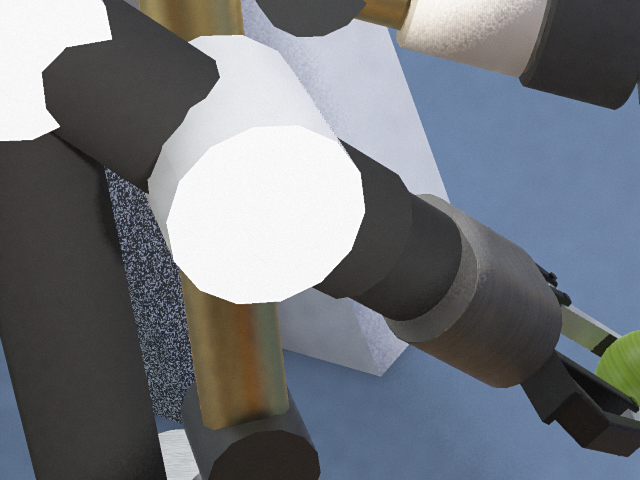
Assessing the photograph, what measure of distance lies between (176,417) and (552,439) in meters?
0.578

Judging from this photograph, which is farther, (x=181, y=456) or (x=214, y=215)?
(x=181, y=456)

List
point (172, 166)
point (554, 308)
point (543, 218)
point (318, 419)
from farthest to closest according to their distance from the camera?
point (543, 218), point (318, 419), point (554, 308), point (172, 166)

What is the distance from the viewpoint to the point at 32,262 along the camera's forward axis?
732 millimetres

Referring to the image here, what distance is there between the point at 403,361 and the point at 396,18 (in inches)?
62.01

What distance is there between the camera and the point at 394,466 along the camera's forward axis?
2.468m

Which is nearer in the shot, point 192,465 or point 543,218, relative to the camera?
point 192,465

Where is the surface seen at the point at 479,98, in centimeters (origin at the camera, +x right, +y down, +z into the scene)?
(26.9, -23.9, 310.8)

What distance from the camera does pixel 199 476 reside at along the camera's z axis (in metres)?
1.262

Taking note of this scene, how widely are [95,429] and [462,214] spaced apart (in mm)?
181

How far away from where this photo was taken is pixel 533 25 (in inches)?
42.26

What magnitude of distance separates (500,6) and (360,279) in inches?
15.10

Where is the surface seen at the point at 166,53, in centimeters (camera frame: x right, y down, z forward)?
(-5.7, -6.9, 68.5)

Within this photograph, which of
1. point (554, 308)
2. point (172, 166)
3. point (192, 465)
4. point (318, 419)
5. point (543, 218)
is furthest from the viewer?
point (543, 218)

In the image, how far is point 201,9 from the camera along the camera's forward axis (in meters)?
0.970

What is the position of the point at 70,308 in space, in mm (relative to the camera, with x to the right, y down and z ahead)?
(-101, 28, 745)

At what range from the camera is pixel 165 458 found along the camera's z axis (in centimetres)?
128.7

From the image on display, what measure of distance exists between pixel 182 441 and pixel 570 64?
1.336 ft

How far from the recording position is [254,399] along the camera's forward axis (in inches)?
43.61

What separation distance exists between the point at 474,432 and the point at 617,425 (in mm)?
1687

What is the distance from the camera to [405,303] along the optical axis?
754 mm

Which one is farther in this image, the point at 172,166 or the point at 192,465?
the point at 192,465

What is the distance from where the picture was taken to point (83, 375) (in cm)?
76.3
